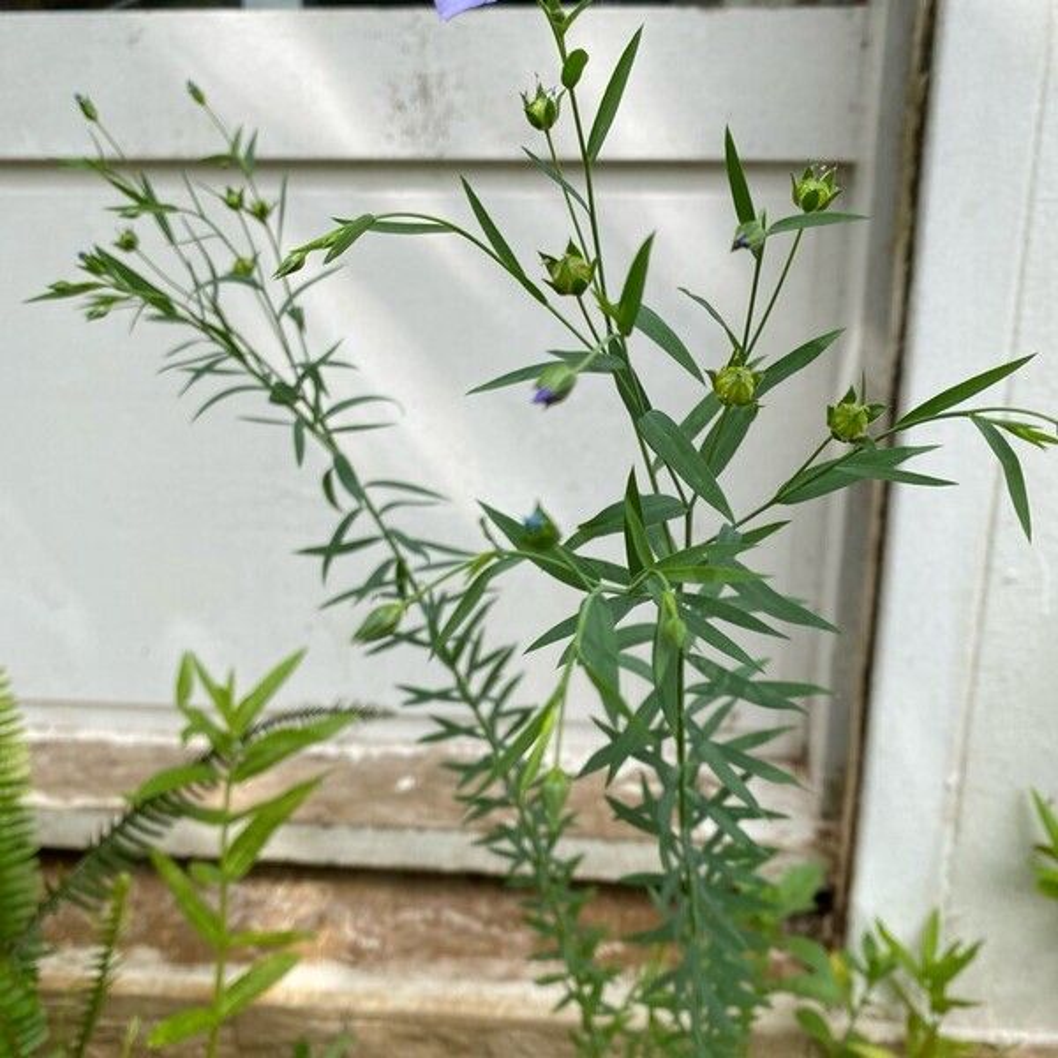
required jaw opening for the flower bud at pixel 554,794:
6 millimetres
the narrow green leaf at pixel 960,394 longest visible dimension:
33 millimetres
the wooden plank at pixel 364,812 width, estimated:
48 millimetres
more distant of the fern frond at pixel 154,822 / the green stem at pixel 774,293:
the fern frond
